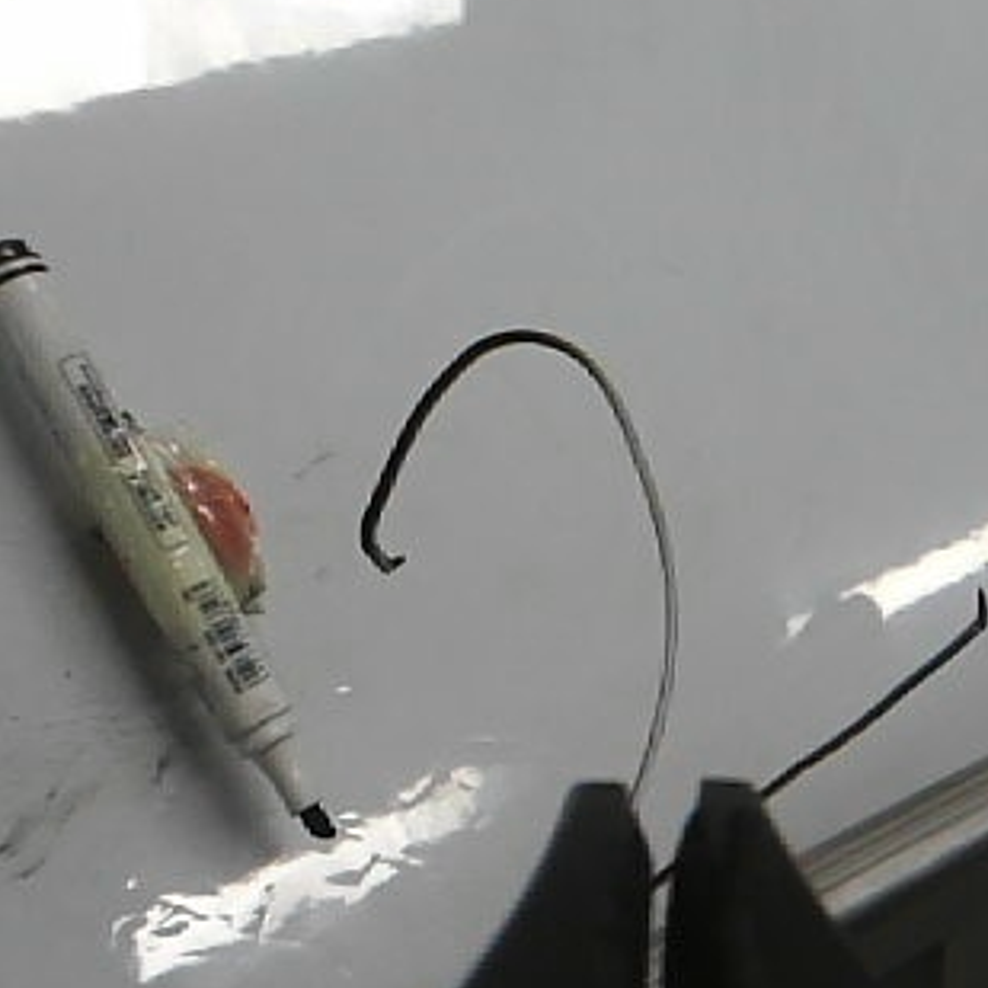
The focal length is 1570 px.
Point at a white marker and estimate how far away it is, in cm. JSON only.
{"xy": [123, 471], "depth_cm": 31.2}
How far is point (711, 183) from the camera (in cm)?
42.8
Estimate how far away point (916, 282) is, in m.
0.453
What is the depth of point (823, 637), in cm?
40.5
